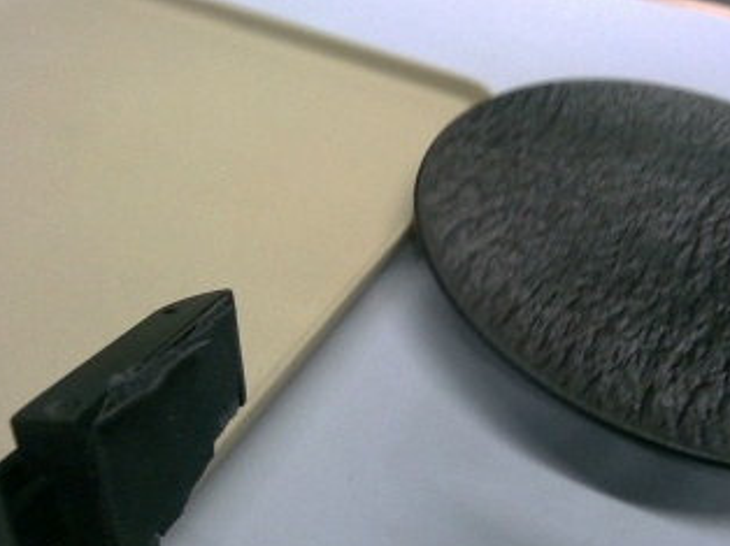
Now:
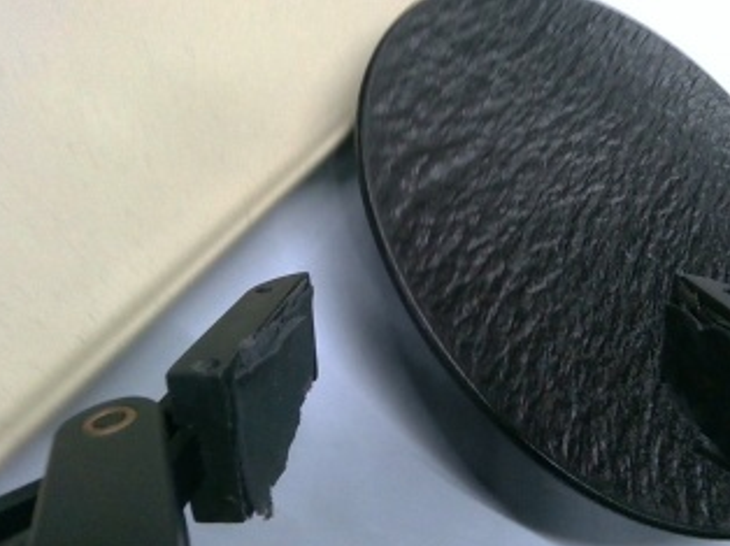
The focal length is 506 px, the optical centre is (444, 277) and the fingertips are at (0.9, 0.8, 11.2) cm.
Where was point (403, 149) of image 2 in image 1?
[455, 221]
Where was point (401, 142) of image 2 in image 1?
[453, 217]
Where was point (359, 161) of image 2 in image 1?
[420, 237]
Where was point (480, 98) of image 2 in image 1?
[513, 175]
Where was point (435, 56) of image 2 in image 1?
[471, 154]
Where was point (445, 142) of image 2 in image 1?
[488, 211]
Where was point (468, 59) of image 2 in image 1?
[498, 150]
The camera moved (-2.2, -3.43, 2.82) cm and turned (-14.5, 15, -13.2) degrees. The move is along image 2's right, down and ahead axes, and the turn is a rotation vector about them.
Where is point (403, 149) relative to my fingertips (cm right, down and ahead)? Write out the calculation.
In image 1: (455, 221)
Lens distortion: small
With the camera's turn undone = (455, 221) rotated by (14.5, -15, 13.2) degrees = (347, 70)
Shift in y = 70 - 149 = -79 px
Pixels from centre = 70 - 277 = -207 px
Depth = (focal length * move down - pixels from centre * move ahead) / shift = (506 * (-3.43) - (-207) * 2.82) / (-79) = (-1735.58 - (-583.74)) / (-79) = -1151.84 / (-79) = 14.6 cm
Right of the camera = (x - centre x) * depth / focal length = (403 - 444) * 14.6 / 506 = -1.2 cm
Down from the camera = (y - centre y) * depth / focal length = (149 - 277) * 14.6 / 506 = -3.7 cm
From the fingertips = (right, down, depth) - fingertips = (-1.2, -3.7, 14.6) - (0.9, 0.8, 11.2) = (-2.1, -4.5, 3.4) cm
Would the fingertips close on that exact spot? no
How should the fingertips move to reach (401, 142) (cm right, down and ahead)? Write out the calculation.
In image 1: (453, 217)
Lens distortion: small
With the camera's turn undone = (453, 217) rotated by (14.5, -15, 13.2) degrees = (345, 65)
Shift in y = 65 - 142 = -77 px
Pixels from centre = 65 - 277 = -212 px
Depth = (focal length * move down - pixels from centre * move ahead) / shift = (506 * (-3.43) - (-212) * 2.82) / (-77) = (-1735.58 - (-597.84)) / (-77) = -1137.74 / (-77) = 14.8 cm
Right of the camera = (x - centre x) * depth / focal length = (401 - 444) * 14.8 / 506 = -1.3 cm
Down from the camera = (y - centre y) * depth / focal length = (142 - 277) * 14.8 / 506 = -3.9 cm
From the fingertips = (right, down, depth) - fingertips = (-1.3, -3.9, 14.8) - (0.9, 0.8, 11.2) = (-2.2, -4.7, 3.6) cm
Would the fingertips close on that exact spot? no
